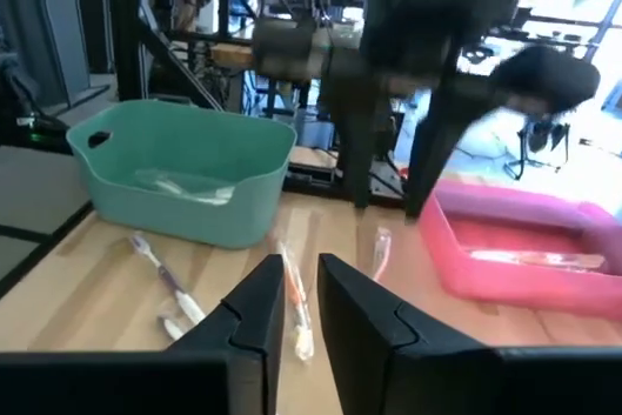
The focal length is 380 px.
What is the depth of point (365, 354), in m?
0.071
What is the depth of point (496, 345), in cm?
40.3
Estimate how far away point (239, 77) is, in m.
1.640
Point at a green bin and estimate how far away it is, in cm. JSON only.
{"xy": [184, 164], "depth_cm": 62.1}
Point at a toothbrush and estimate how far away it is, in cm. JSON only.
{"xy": [188, 306], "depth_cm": 40.4}
